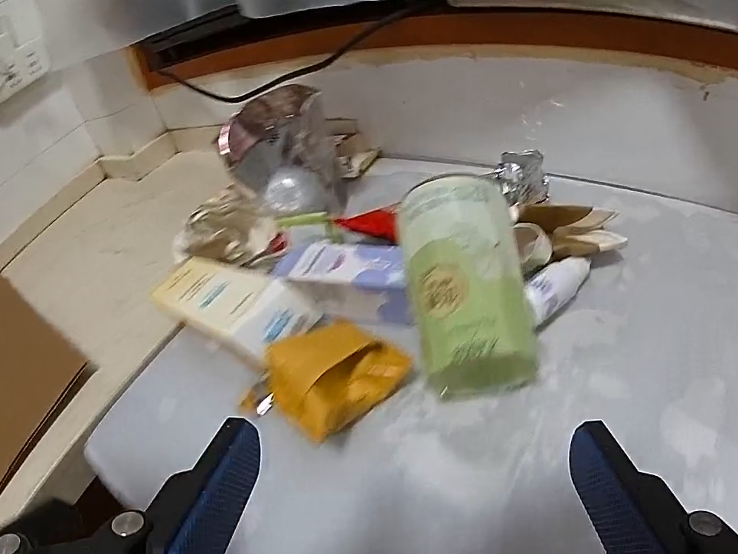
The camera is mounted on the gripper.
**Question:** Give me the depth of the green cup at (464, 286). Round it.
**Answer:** Estimated at 22 centimeters.

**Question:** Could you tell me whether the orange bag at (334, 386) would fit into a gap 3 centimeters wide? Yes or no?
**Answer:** No

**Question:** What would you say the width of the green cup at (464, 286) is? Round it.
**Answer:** 6 centimeters wide.

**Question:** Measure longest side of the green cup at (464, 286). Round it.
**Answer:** I'd say 12 centimeters.

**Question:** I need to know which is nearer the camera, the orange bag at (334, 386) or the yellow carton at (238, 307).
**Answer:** The orange bag is the nearer one.

